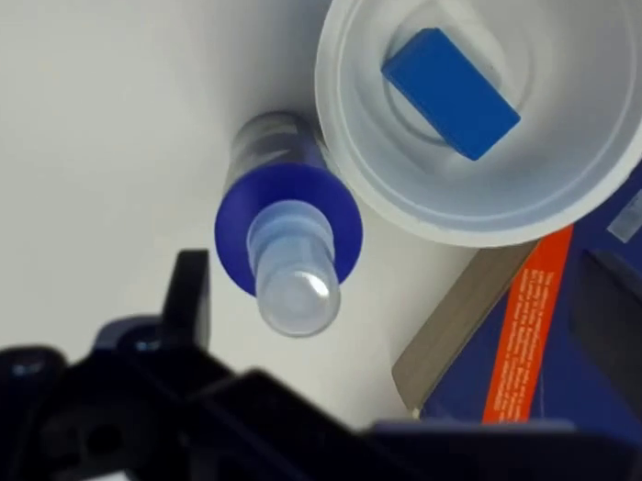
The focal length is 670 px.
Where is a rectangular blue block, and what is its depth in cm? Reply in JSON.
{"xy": [431, 73], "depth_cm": 33.3}
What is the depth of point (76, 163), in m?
0.376
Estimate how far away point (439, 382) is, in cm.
35.9
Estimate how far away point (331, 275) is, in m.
0.190
